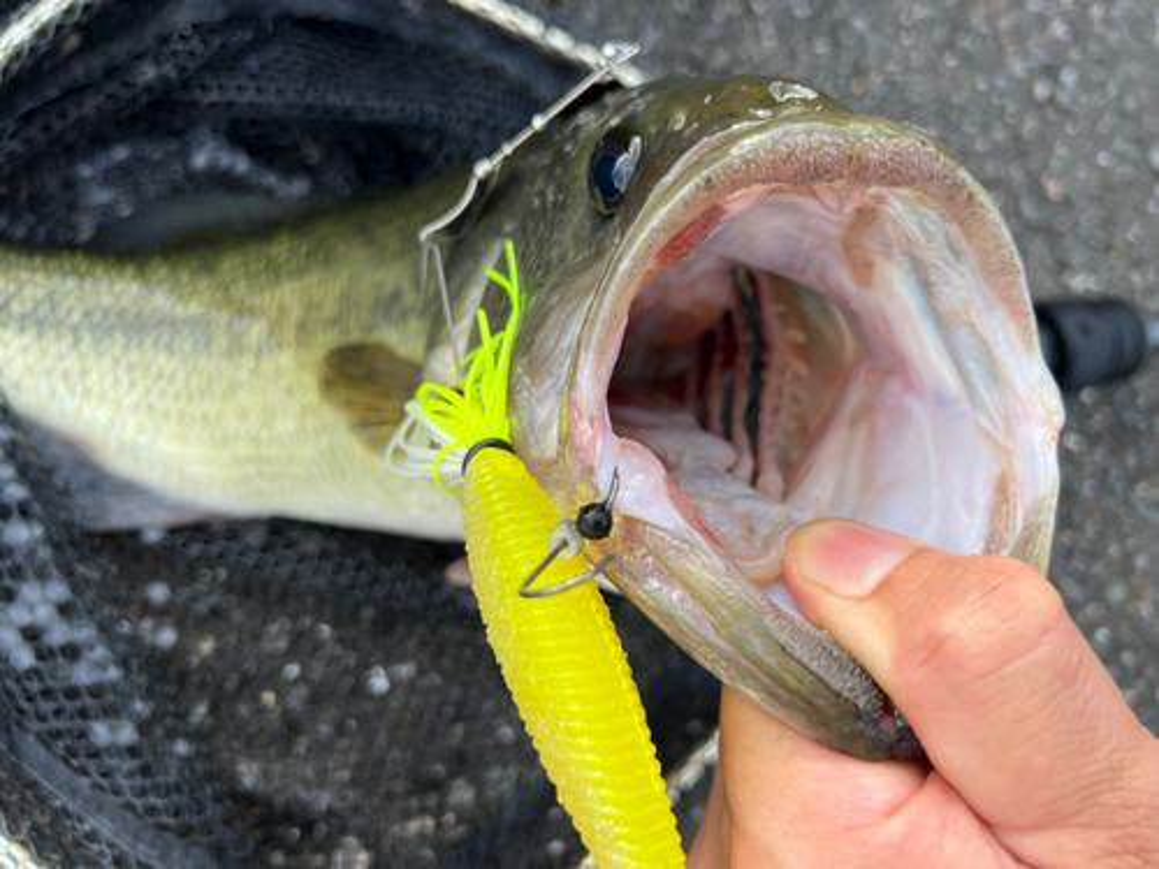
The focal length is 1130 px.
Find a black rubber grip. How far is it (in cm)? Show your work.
Location: (1090, 341)
Edges: (1039, 334), (1146, 348)
Size in pixels = √((1146 − 1039)² + (348 − 334)²) = 108 px
Actual size ≈ 2.6 cm
Distance from the camera = focal length × actual size ÷ size in pixels = 1130 × 2.6 ÷ 108 = 27.2 cm
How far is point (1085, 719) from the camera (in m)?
0.159
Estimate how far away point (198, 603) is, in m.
0.259
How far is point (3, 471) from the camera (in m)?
0.229
